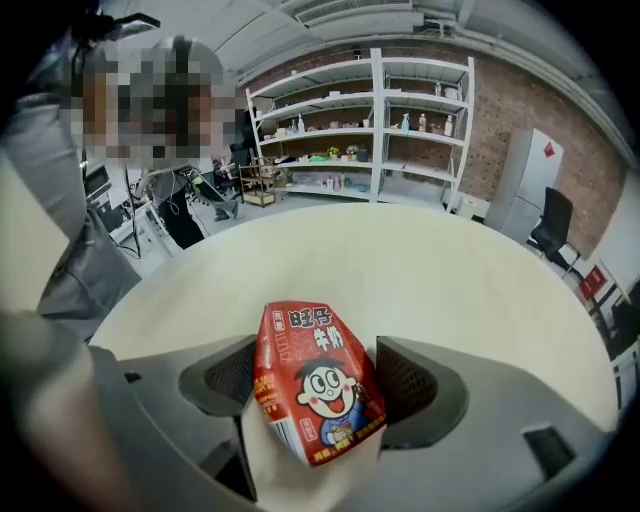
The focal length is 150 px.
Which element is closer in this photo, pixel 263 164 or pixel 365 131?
pixel 365 131

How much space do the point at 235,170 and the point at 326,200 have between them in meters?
1.98

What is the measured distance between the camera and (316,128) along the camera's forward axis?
1.73 m

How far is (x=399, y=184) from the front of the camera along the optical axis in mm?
2086

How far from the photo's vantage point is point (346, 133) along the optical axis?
4.982ft

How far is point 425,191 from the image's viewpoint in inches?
76.34

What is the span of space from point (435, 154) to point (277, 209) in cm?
247.0

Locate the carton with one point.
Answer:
[318,385]

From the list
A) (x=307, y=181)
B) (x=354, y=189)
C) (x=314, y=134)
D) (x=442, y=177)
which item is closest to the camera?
(x=442, y=177)

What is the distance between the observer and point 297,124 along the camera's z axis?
1.71 m

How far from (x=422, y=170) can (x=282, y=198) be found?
2.19 meters

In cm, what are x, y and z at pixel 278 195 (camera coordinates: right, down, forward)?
(-71.5, -126.7, 268.2)

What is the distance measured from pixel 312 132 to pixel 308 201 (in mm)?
1011

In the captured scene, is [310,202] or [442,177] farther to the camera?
[310,202]

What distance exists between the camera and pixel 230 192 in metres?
3.02

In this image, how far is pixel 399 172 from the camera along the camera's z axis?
1975 millimetres

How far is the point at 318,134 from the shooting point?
1.59 meters

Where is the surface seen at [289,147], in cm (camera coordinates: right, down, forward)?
(-49.5, -212.9, 238.6)
